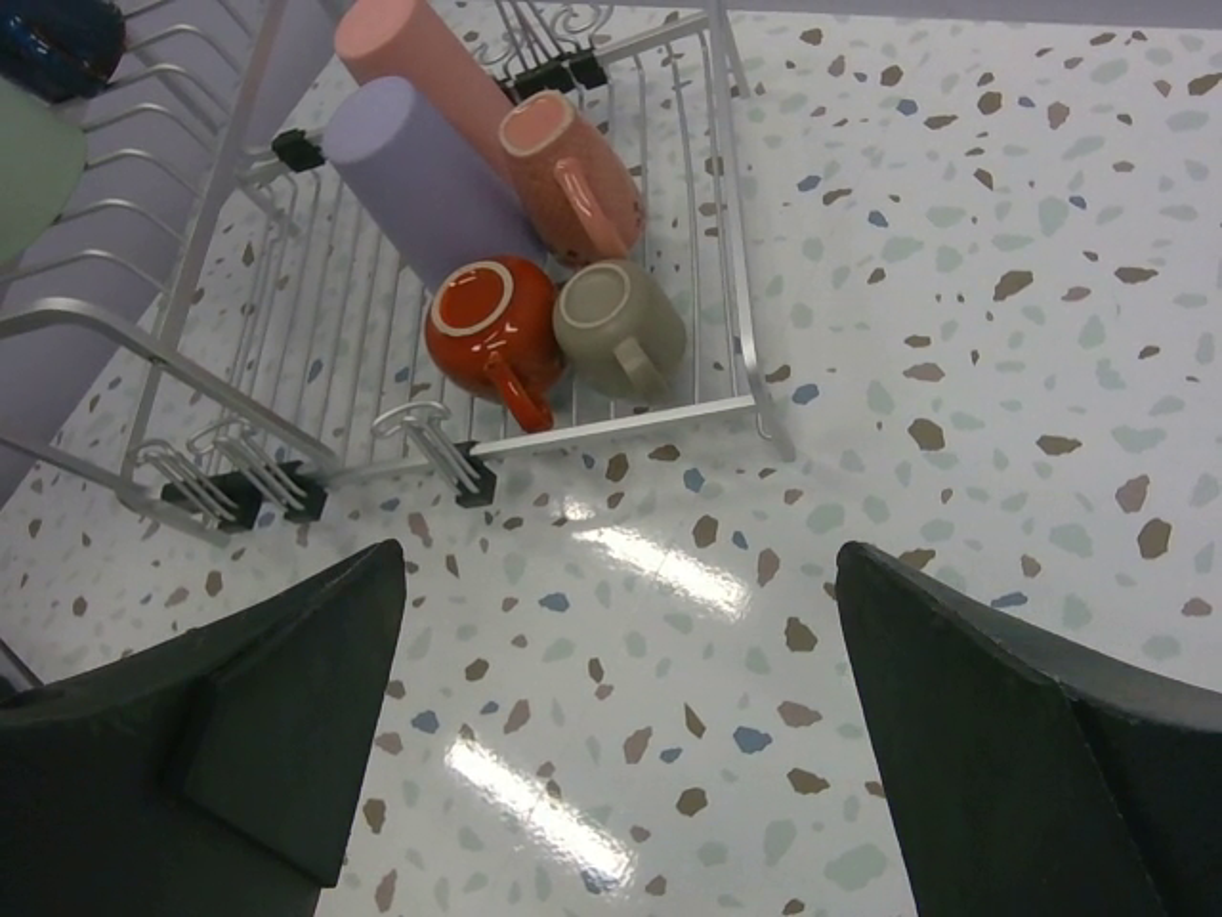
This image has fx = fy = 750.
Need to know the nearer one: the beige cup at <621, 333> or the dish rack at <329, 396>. the beige cup
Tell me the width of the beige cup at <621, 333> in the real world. 0.060 m
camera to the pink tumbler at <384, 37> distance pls 0.423 m
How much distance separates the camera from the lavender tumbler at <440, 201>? 0.416 m
